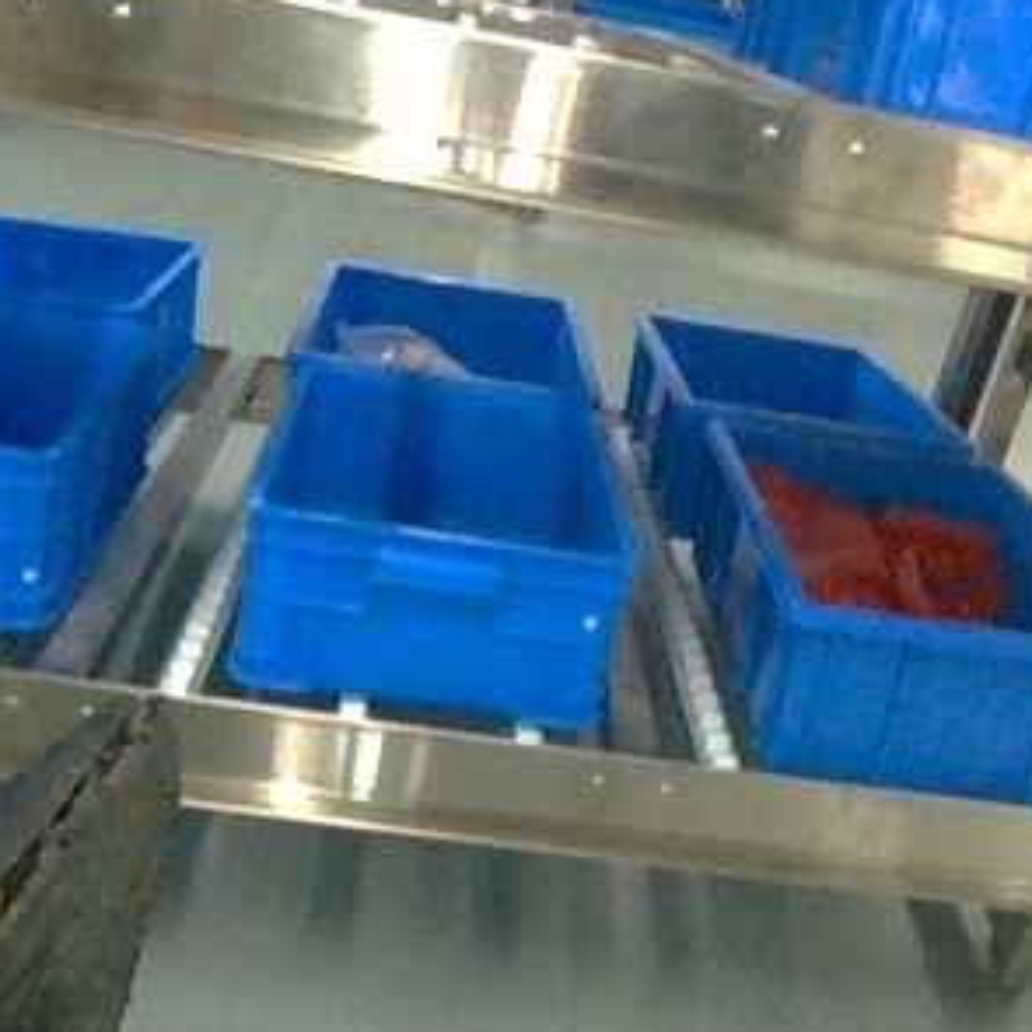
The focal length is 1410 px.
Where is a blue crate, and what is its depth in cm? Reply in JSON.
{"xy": [446, 547], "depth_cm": 115.0}
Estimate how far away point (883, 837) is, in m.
1.175
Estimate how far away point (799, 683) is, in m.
1.157
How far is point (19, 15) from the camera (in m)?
0.857
